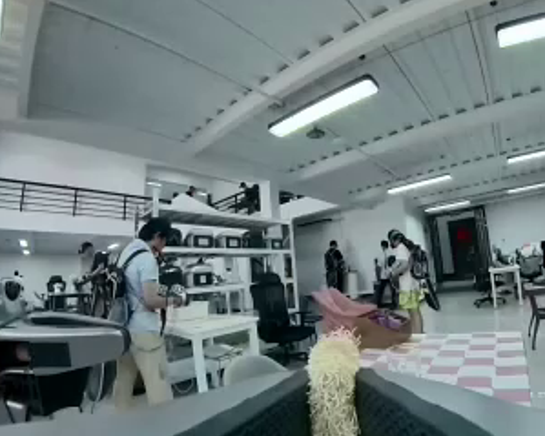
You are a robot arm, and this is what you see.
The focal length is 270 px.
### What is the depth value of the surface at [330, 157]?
~14.4 ft

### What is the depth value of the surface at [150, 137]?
~11.6 ft

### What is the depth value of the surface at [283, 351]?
~10.2 ft

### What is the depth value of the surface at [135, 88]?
~8.6 ft

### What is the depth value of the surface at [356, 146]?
~13.0 ft

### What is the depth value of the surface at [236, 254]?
~11.5 ft

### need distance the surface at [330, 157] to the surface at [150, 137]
~8.8 ft

